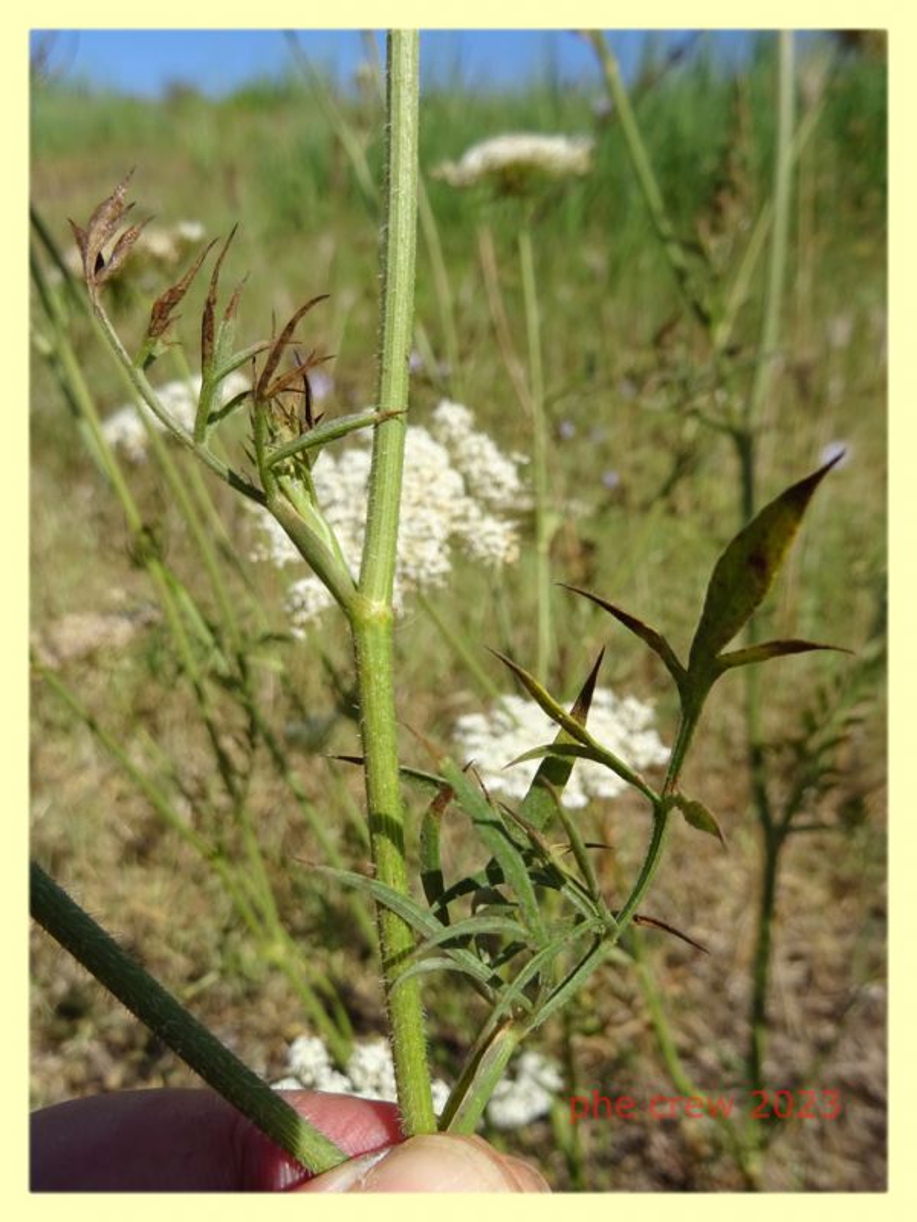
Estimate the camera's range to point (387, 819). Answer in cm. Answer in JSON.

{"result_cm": 18.3}

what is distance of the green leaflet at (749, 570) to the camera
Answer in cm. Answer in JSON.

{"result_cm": 15.7}

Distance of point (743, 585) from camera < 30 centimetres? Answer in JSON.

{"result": true}

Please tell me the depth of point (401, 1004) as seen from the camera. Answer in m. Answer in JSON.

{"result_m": 0.184}

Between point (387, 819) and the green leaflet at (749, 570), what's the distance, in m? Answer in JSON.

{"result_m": 0.051}

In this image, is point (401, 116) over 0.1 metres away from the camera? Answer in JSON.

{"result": true}

